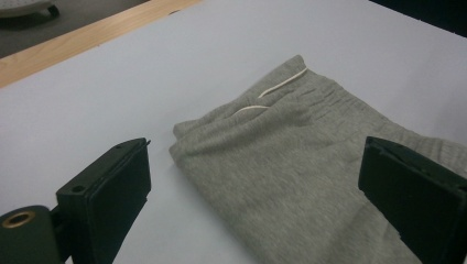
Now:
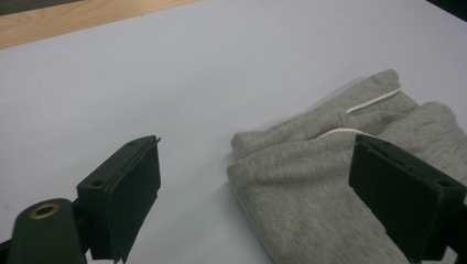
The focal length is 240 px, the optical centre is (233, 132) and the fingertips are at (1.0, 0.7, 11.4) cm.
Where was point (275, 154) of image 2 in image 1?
[199, 133]
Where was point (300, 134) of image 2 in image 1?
[220, 116]
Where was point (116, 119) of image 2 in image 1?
[88, 132]
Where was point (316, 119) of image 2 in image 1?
[232, 103]
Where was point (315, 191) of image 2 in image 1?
[233, 154]
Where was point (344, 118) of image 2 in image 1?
[250, 99]
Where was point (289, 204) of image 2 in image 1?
[213, 166]
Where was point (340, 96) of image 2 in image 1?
[259, 82]
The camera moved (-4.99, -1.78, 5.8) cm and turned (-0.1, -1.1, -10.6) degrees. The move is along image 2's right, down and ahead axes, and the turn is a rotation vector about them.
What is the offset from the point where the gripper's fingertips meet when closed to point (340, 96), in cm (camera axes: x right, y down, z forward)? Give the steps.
In image 1: (259, 82)
Lens distortion: small
Corrected for the turn = (259, 82) rotated by (0.1, 1.1, 10.6) degrees = (272, 88)
Shift in x = 272 - 340 = -68 px
Pixels from centre = 272 - 233 = 39 px
Depth = (focal length · move right - pixels from centre · move ahead) / shift = (240 · (-4.99) - 39 · 5.8) / (-68) = (-1197.6 - 226.2) / (-68) = -1423.8 / (-68) = 20.9 cm
Right of the camera = (x - centre x) · depth / focal length = (340 - 233) · 20.9 / 240 = 9.3 cm
Down from the camera = (y - centre y) · depth / focal length = (96 - 132) · 20.9 / 240 = -3.1 cm
From the fingertips = (right, down, depth) - fingertips = (9.3, -3.1, 20.9) - (1.0, 0.7, 11.4) = (8.3, -3.8, 9.5) cm
Between the fingers? no
